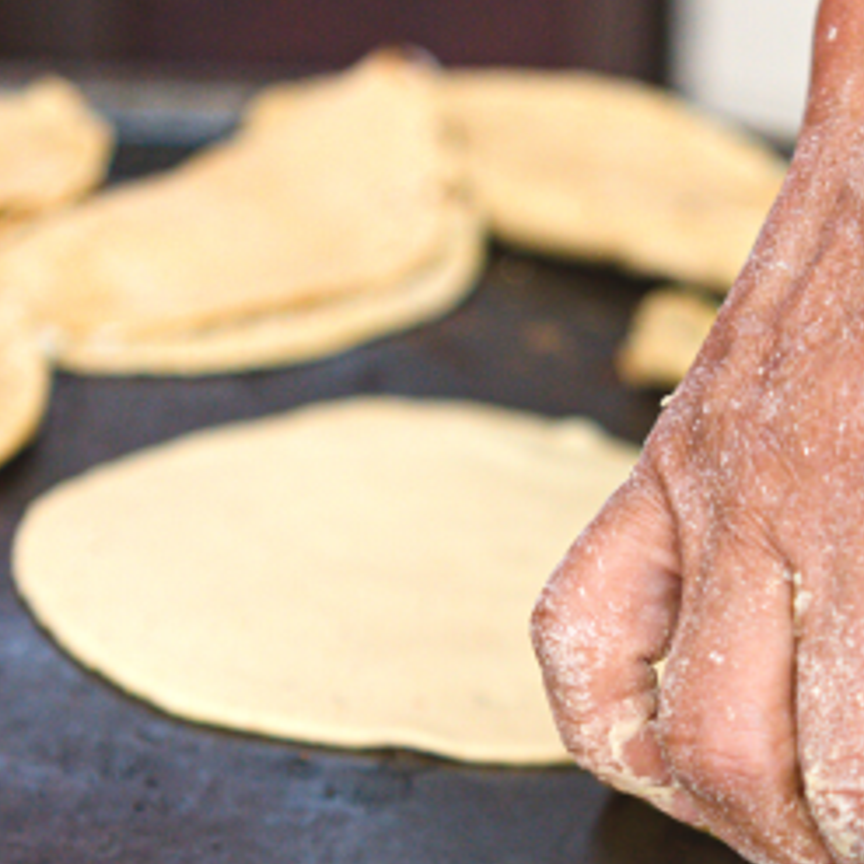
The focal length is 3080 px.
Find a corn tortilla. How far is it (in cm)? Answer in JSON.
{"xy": [330, 575], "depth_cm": 56.2}
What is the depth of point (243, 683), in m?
0.525
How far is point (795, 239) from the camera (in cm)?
43.1
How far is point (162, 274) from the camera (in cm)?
64.8
